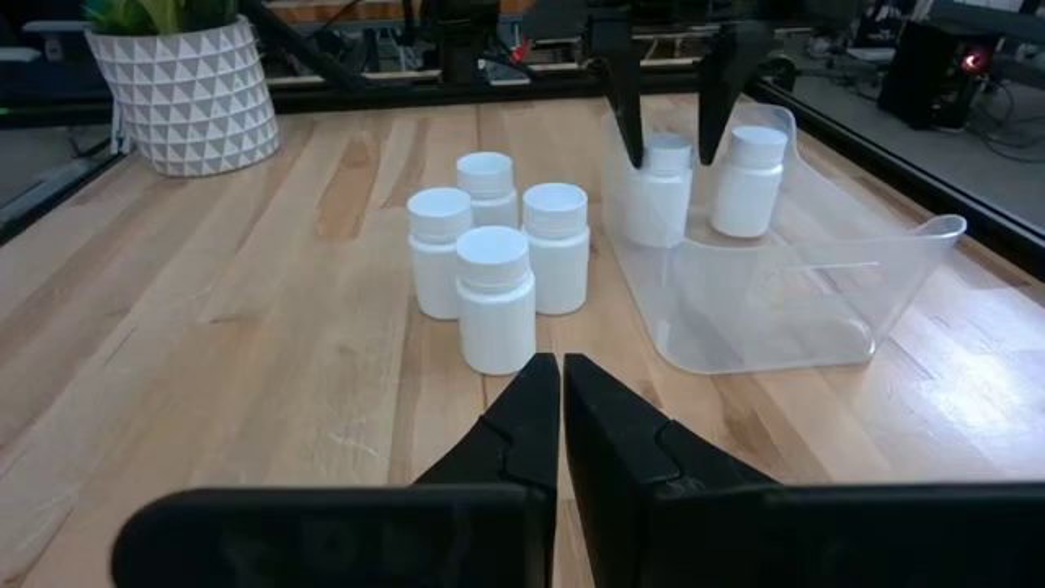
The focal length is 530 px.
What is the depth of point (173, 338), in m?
0.315
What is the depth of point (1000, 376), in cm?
27.0
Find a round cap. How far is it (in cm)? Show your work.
Pixel: (441, 204)
Edge pixels: (409, 215), (471, 215)
Size in pixels = 471 - 409 = 62 px
Actual size ≈ 3.3 cm
Depth = focal length * actual size / size in pixels = 530 * 3.3 / 62 = 28.2 cm
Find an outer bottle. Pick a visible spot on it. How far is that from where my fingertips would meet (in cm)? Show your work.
Where the fingertips would meet: pixel (571, 383), depth ≈ 10.9 cm
Outer bottle: pixel (557, 229), depth ≈ 29.0 cm
Ahead = object depth - fingertip depth = 29.0 - 10.9 = 18.1 cm
Right of the fingertips ≈ 1.0 cm
Down from the fingertips ≈ -5.3 cm
Distance = sqrt(ahead^2 + right^2 + down^2) = sqrt(18.1^2 + 1.0^2 + (-5.3)^2) = 18.9 cm
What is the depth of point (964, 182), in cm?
249.2
